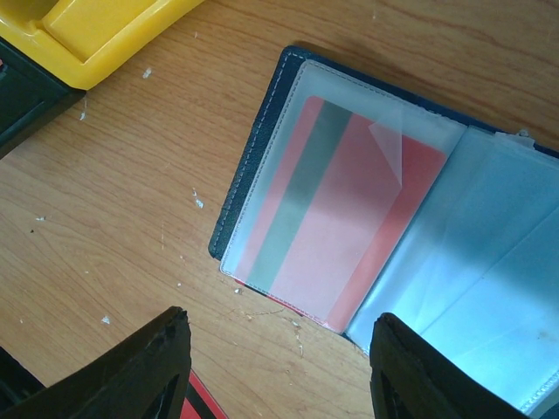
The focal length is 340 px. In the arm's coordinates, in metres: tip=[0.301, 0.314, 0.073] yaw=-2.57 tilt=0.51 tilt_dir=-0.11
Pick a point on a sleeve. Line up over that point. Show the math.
Sleeve: pixel (293, 105)
Spot straight below the gripper: (331, 270)
Gap right in the picture ≈ -0.012 m
Gap up in the picture ≈ 0.064 m
Picture right, in the arm's axes = (cos(yaw), sin(yaw)) = (cos(-2.57), sin(-2.57)) = (-0.841, -0.541)
Picture up, in the arm's axes = (-sin(yaw), cos(yaw)) = (0.541, -0.841)
Move = gap right × picture right + gap up × picture up = -0.012 × (-0.841, -0.541) + 0.064 × (0.541, -0.841) = (0.045, -0.047) m
New position = tip + move = (0.301, 0.314) + (0.045, -0.047) = (0.346, 0.267) m
Distance to move = √(0.045² + (-0.047)²) = 0.065 m
Lined up before the move (within 0.02 m)? 0.065 ≥ 0.02, so no
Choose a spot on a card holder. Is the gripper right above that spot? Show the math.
Card holder: pixel (489, 263)
Spot straight below the gripper: (331, 270)
Gap right in the picture ≈ 0.054 m
Gap up in the picture ≈ 0.010 m
Picture right, in the arm's axes = (cos(yaw), sin(yaw)) = (cos(-2.57), sin(-2.57)) = (-0.841, -0.541)
Picture up, in the arm's axes = (-sin(yaw), cos(yaw)) = (0.541, -0.841)
Move = gap right × picture right + gap up × picture up = 0.054 × (-0.841, -0.541) + 0.010 × (0.541, -0.841) = (-0.040, -0.038) m
New position = tip + move = (0.301, 0.314) + (-0.040, -0.038) = (0.261, 0.276) m
Distance to move = √((-0.040)² + (-0.038)²) = 0.055 m
Lined up (within 0.02 m)? 0.055 ≥ 0.02, so no
